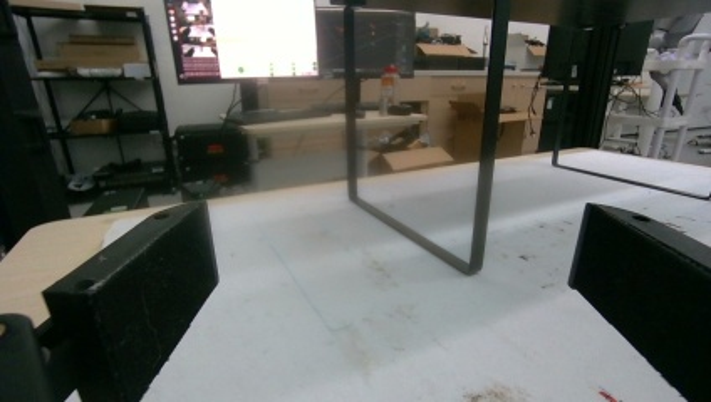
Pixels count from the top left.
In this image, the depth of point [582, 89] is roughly 147.5 centimeters.
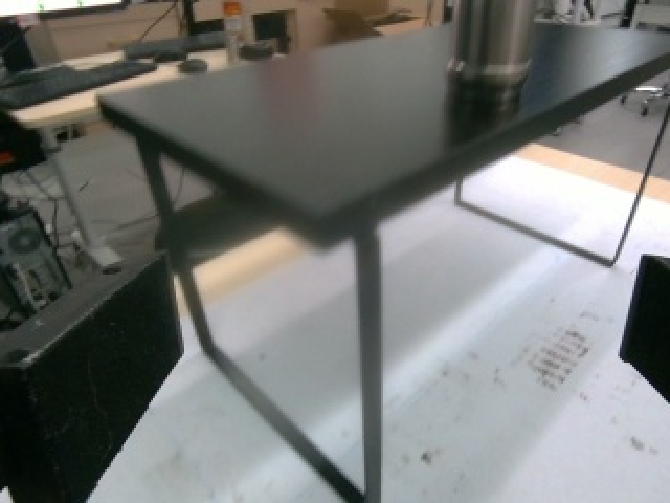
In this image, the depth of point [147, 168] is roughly 29.7 centimeters.
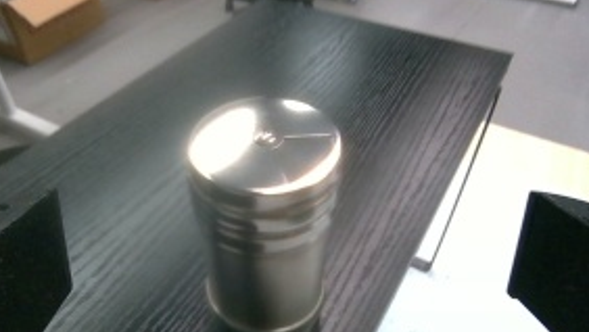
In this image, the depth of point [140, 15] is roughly 238.9 centimeters.
